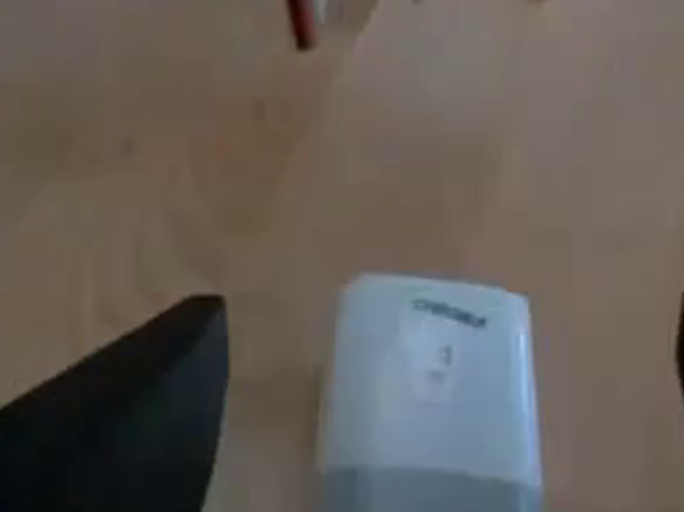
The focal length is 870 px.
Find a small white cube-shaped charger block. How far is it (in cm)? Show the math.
Pixel: (430, 395)
Edge pixels: (320, 465), (540, 465)
Span in the image = 540 − 320 = 220 px
Real span ≈ 2.9 cm
Distance = focal length × real span ÷ span in the image = 870 × 2.9 ÷ 220 = 11.5 cm
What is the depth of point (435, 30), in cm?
21.5
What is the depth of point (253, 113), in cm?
19.2
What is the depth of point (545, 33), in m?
0.218
